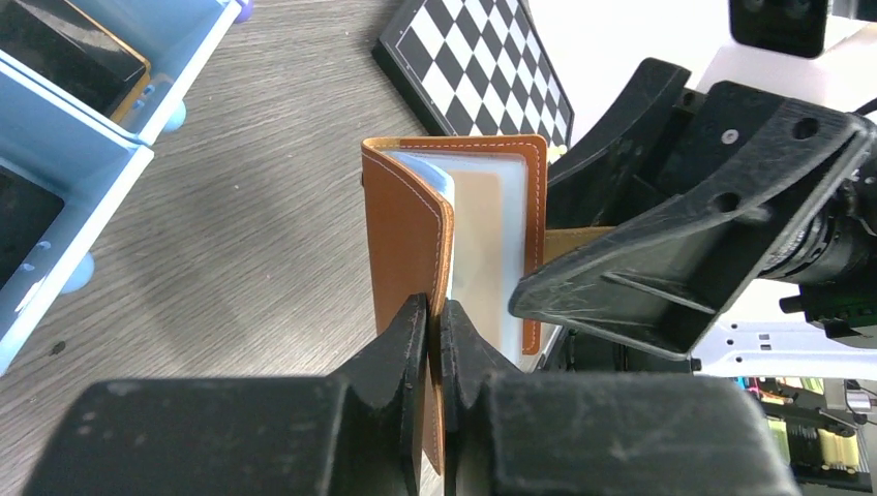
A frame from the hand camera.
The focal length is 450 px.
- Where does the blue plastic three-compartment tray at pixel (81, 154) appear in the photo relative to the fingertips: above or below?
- above
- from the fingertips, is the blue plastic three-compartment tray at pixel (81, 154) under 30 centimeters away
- yep
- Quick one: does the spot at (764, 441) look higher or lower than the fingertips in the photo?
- lower
